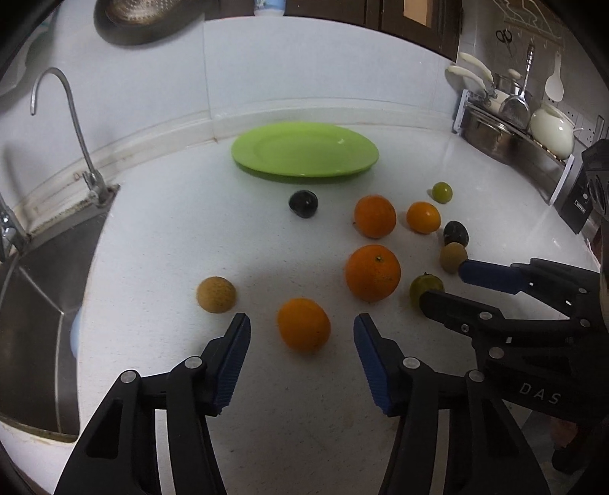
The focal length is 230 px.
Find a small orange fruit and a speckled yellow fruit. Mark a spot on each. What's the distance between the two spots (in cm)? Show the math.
Small orange fruit: at (373, 272), depth: about 14.8 cm
Speckled yellow fruit: at (216, 294), depth: about 14.4 cm
Gap across the image: about 10.3 cm
Depth gap = 14.8 - 14.4 = 0.4 cm
Total distance = sqrt(gap across the image^2 + depth gap^2) = sqrt(10.3^2 + 0.4^2) = 10.3 cm
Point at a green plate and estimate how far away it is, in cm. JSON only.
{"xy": [286, 148], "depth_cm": 33.4}
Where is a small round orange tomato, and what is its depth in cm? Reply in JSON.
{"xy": [423, 219], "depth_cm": 20.3}
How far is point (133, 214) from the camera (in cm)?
23.5
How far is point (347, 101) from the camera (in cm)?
42.7
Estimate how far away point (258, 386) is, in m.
0.125
